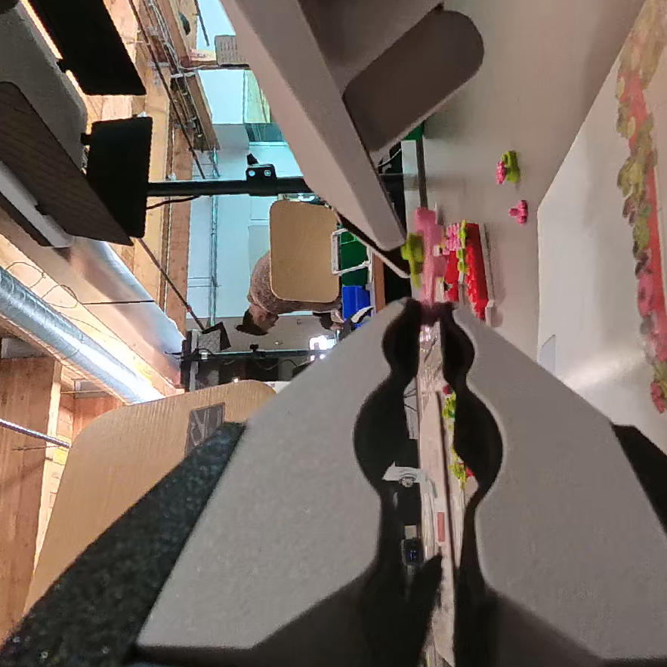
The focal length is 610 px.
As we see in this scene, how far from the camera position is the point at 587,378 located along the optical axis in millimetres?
174

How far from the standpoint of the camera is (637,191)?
146 mm

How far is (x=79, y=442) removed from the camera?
0.687 m

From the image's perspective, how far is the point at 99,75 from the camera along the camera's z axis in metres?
0.793

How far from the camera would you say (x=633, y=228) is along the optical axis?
14.6 cm

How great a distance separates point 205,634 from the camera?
0.066 meters

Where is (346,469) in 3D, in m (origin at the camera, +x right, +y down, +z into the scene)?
(0.003, 0.020, 0.086)

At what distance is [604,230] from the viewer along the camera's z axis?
166mm

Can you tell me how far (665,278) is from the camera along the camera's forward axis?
126 mm

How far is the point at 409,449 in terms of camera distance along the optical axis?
1.283 meters
